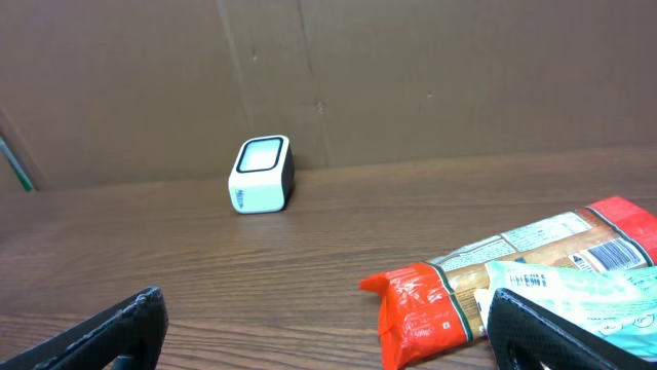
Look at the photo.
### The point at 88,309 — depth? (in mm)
~393 millimeters.

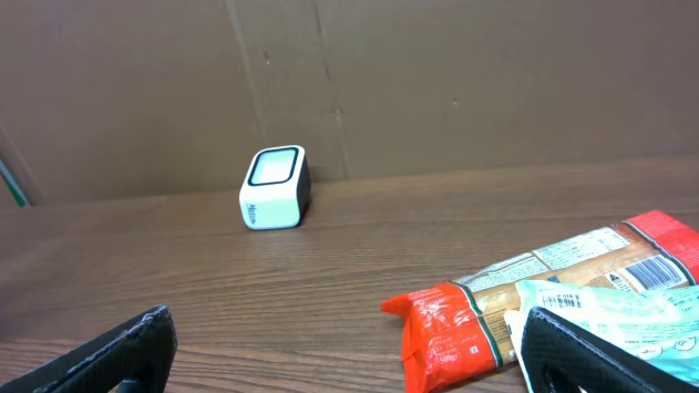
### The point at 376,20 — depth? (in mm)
~532 millimeters.

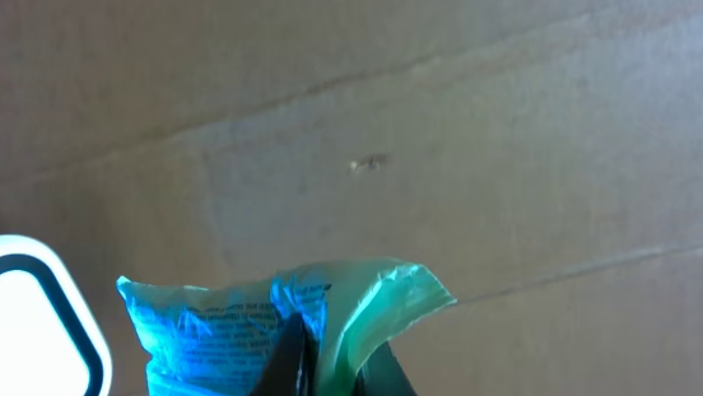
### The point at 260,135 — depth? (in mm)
~222 millimeters.

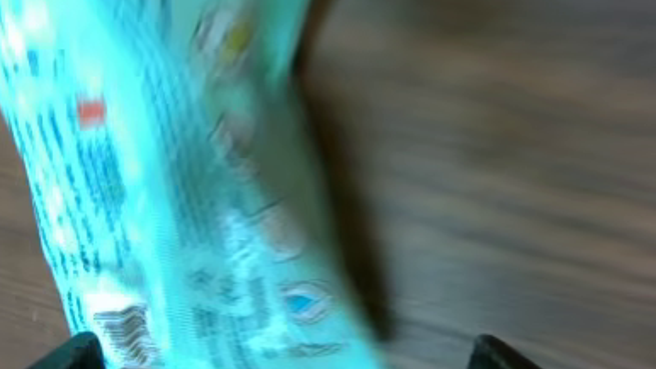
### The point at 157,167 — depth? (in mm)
~108 millimeters.

